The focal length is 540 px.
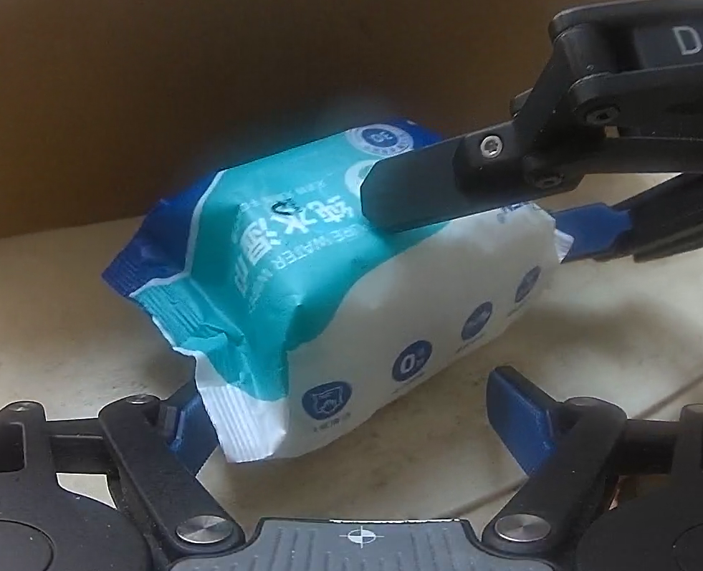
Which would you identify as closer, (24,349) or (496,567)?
(496,567)

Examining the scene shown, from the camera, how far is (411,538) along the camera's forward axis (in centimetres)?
6.3

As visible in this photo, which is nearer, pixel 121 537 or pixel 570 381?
pixel 121 537

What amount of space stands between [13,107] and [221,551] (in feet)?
0.685

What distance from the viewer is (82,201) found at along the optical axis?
0.238m

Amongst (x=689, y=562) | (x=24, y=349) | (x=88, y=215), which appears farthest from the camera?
(x=88, y=215)

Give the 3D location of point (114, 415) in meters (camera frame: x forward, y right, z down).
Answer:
(0.095, -0.046, 0.026)

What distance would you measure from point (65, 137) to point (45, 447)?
174mm

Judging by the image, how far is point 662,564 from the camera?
0.051 m

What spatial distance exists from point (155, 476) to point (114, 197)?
0.199 meters

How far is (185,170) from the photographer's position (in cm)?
24.2

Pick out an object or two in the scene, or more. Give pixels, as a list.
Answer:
- open cardboard box [219,63]

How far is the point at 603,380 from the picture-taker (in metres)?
0.217

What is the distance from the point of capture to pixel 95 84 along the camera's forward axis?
0.629 feet

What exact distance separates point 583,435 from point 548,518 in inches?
1.05

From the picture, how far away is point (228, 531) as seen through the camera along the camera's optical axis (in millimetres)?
64

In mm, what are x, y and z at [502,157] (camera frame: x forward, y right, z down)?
(112, 33, -28)

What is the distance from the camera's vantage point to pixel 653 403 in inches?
8.25
